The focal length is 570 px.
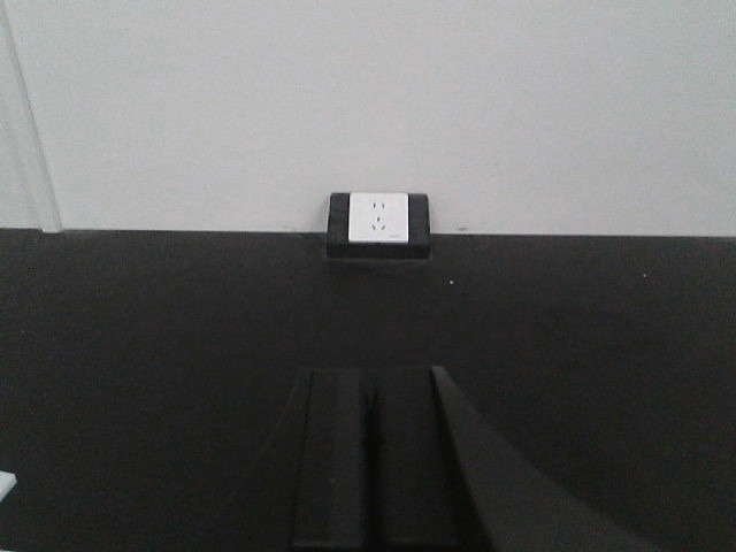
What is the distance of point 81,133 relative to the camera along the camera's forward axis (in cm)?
81.6

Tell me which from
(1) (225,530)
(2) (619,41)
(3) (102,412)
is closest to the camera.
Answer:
(1) (225,530)

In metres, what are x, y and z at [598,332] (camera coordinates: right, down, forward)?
(0.258, 0.085, 0.636)

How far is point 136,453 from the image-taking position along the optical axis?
0.484 m

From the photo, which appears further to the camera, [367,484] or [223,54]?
[223,54]

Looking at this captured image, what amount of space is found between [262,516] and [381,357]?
0.529m

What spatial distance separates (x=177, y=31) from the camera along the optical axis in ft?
2.456

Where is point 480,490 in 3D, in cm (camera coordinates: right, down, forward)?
(1.5, 3.1, 7.6)

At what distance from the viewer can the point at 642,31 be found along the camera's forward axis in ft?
2.396

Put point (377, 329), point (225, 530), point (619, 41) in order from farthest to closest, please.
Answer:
point (619, 41) → point (377, 329) → point (225, 530)

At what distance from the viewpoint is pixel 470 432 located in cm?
9.2

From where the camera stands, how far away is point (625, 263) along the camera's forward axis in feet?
2.549

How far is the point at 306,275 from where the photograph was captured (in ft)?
2.476

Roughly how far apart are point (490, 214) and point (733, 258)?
33.2 centimetres

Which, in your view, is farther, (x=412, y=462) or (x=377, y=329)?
(x=377, y=329)

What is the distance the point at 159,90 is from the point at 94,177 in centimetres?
17.4

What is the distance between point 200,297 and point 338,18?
0.396 meters

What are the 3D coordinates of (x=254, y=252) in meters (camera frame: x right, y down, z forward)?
(-0.161, -0.006, 0.815)

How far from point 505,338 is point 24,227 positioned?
0.740m

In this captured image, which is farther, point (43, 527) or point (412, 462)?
point (43, 527)

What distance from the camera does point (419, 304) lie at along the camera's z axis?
69.1cm

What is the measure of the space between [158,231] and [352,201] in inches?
12.12

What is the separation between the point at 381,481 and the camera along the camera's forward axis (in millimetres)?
85
